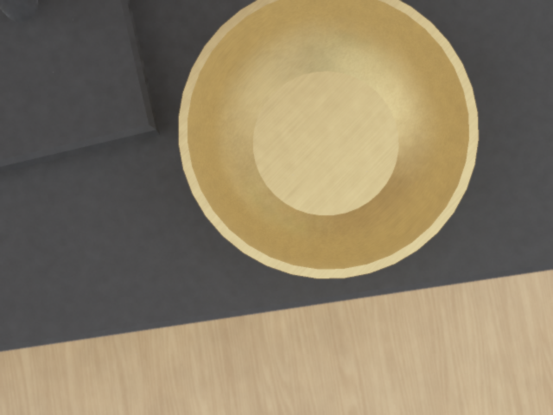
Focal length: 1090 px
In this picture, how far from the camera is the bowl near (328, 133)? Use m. 0.399 m
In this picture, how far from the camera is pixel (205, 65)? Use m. 0.372 m
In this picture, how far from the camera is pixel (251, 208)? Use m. 0.388 m
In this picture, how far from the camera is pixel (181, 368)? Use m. 1.077 m
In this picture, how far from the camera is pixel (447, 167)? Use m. 0.380 m
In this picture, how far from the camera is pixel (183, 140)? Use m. 0.369 m
